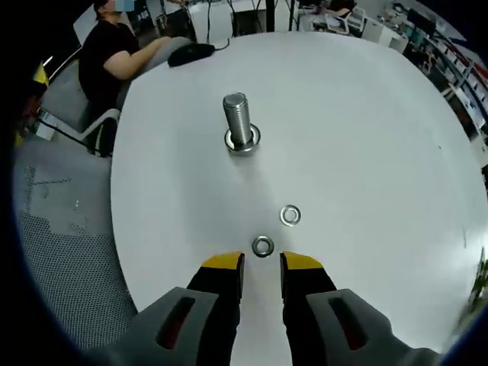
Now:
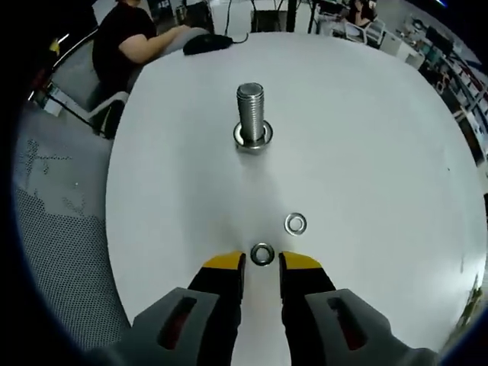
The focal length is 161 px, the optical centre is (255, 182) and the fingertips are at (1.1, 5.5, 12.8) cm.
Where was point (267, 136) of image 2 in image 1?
[255, 138]
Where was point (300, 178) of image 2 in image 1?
[291, 173]
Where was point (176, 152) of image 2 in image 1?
[173, 162]
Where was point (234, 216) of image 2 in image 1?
[233, 215]
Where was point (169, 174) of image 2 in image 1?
[169, 182]
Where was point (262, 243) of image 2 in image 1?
[262, 236]
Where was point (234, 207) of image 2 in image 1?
[232, 206]
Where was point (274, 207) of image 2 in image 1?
[269, 202]
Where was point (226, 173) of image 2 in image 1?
[221, 176]
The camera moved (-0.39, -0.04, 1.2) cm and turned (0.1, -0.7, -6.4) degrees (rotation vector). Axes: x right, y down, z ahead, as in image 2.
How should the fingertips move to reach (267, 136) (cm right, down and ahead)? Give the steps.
Same point in image 1: (255, 138)
Lens distortion: small
Without the rotation = (255, 138) rotated by (-0.1, 0.7, 6.4) degrees = (262, 139)
Parallax in x = 262 - 267 = -5 px, too small to triangulate
Estimated depth ~ 14.3 cm
Right of the camera = (x - centre x) * depth / focal length = (267 - 255) * 14.3 / 161 = 1.1 cm
Down from the camera = (y - centre y) * depth / focal length = (136 - 182) * 14.3 / 161 = -4.1 cm
Offset = (right, down, depth) - fingertips = (1.1, -4.1, 14.3) - (1.1, 5.5, 12.8) = (0.0, -9.6, 1.5) cm
Is that point where the fingertips would close? no
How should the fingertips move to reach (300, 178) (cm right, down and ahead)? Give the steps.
Same point in image 1: (291, 173)
Lens distortion: small
Without the rotation = (291, 173) rotated by (-0.1, 0.7, 6.4) degrees = (294, 177)
Parallax in x = 294 - 300 = -6 px, too small to triangulate
Estimated depth ~ 14.7 cm
Right of the camera = (x - centre x) * depth / focal length = (300 - 255) * 14.7 / 161 = 4.1 cm
Down from the camera = (y - centre y) * depth / focal length = (178 - 182) * 14.7 / 161 = -0.4 cm
Offset = (right, down, depth) - fingertips = (4.1, -0.4, 14.7) - (1.1, 5.5, 12.8) = (3.0, -5.9, 1.9) cm
Is that point where the fingertips would close? no
